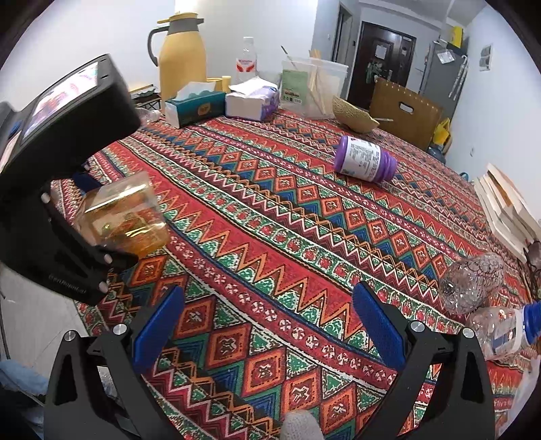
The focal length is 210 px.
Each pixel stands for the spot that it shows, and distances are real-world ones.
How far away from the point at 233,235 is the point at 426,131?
111.5 centimetres

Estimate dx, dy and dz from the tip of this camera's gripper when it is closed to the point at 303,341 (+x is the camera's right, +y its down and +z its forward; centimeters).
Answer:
(2.7, 5.9, 2.1)

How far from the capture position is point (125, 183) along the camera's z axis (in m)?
0.149

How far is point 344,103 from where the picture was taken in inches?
16.33

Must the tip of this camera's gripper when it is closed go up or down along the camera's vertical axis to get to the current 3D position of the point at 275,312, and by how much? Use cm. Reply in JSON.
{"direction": "down", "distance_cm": 3.9}

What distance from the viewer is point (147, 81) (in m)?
1.756

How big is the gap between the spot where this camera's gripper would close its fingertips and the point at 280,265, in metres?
0.071

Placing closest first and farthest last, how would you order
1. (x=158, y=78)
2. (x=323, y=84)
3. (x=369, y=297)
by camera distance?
(x=369, y=297)
(x=323, y=84)
(x=158, y=78)

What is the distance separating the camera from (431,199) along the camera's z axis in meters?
0.311

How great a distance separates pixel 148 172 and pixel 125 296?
21.1cm

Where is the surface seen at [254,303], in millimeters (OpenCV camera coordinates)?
(-12, 68, 171)

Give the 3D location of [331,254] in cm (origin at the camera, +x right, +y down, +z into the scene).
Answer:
(6.6, 3.2, 21.3)

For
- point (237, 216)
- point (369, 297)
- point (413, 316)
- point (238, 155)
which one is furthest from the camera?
point (238, 155)

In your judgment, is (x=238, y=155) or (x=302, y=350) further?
(x=238, y=155)

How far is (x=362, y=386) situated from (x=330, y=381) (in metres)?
0.030

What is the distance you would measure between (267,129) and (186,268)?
35.7 centimetres

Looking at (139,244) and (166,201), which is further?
(166,201)

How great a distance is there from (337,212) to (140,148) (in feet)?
1.291

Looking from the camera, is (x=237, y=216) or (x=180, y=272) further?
(x=237, y=216)

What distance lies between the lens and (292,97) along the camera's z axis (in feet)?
1.635

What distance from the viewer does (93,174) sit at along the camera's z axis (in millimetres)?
287

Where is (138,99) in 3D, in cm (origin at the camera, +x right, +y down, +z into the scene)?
(-137.8, -131.0, 158.3)

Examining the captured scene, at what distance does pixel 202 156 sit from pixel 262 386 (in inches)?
13.01

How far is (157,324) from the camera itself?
0.249 feet

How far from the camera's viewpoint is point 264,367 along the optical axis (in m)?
0.133

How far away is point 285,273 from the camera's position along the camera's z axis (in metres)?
0.194

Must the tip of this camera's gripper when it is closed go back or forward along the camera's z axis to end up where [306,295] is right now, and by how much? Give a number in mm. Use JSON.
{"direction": "forward", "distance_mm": 50}
